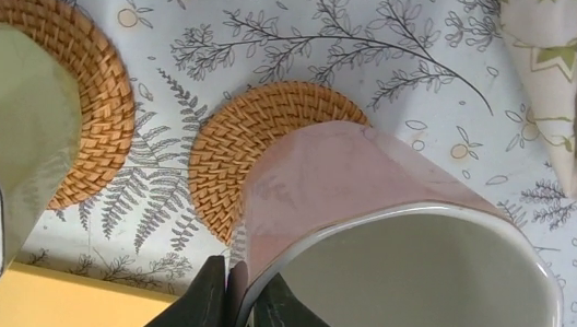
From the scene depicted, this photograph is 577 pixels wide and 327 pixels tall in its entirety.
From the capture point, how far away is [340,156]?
6.12 inches

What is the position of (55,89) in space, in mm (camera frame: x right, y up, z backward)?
(-87, 28, -172)

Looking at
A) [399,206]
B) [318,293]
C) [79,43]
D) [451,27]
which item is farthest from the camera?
[451,27]

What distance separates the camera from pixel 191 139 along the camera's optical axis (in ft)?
0.779

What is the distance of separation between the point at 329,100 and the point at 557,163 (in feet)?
0.349

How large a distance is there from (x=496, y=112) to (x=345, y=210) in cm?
17.2

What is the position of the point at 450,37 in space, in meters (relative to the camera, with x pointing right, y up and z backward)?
(0.075, 0.058, -0.235)

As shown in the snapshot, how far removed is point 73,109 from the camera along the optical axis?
0.621ft

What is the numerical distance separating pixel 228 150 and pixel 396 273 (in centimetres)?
10.5

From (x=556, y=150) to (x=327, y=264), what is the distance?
0.119 metres

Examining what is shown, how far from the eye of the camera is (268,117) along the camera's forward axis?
233 mm

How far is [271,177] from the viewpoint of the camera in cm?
16.2

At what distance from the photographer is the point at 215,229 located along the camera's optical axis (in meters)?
0.253

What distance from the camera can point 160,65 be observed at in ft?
0.730

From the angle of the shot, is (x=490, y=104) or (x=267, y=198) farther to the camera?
(x=490, y=104)

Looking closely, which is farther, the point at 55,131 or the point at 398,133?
the point at 398,133

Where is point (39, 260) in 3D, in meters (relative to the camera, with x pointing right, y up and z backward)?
(-0.141, -0.055, -0.251)

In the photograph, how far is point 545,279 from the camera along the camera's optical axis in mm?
126

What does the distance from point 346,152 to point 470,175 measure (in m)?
0.128

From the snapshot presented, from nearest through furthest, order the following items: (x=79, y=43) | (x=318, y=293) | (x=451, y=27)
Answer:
(x=318, y=293)
(x=79, y=43)
(x=451, y=27)

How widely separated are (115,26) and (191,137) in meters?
0.062

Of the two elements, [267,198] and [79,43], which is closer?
[267,198]

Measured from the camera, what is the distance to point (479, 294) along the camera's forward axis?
15.0 centimetres
